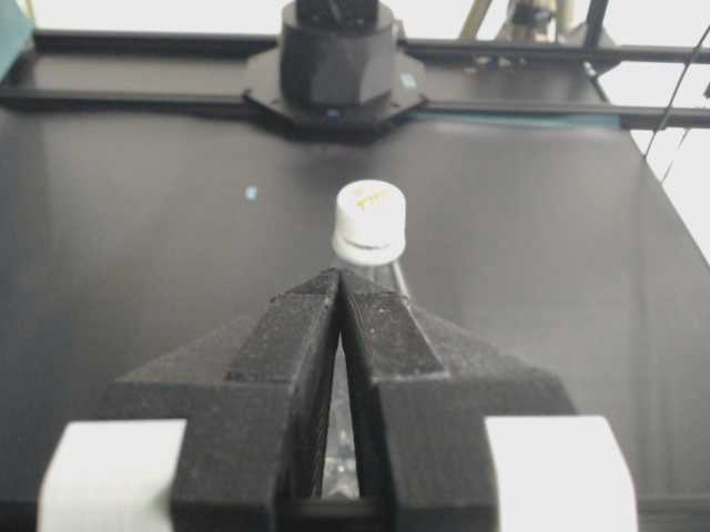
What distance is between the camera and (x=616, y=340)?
44.0cm

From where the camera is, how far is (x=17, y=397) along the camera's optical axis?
396 millimetres

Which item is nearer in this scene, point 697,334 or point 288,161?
point 697,334

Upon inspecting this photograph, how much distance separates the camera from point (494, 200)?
0.585 metres

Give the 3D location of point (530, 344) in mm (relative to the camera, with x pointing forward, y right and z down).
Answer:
(436, 116, 51)

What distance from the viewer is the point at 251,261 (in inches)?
19.96

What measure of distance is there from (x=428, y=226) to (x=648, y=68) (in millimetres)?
444

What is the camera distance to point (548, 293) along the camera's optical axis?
47.9cm

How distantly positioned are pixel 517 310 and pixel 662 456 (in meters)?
0.129

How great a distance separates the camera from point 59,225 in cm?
54.6

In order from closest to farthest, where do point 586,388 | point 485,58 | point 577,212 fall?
point 586,388 → point 577,212 → point 485,58

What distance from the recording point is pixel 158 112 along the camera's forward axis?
73.6 cm

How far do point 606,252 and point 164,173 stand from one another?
1.216 feet

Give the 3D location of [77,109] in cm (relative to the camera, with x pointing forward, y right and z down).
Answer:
(73.1, -27.6, -15.8)

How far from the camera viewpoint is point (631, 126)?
70.3 centimetres

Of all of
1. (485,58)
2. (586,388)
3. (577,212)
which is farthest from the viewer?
(485,58)

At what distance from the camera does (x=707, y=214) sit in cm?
56.6

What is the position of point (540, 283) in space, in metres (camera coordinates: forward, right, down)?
(0.489, 0.137, 0.015)

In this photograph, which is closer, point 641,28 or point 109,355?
point 109,355

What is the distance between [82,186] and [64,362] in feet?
0.730

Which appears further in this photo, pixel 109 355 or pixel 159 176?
pixel 159 176

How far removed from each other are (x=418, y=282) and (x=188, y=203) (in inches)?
8.21
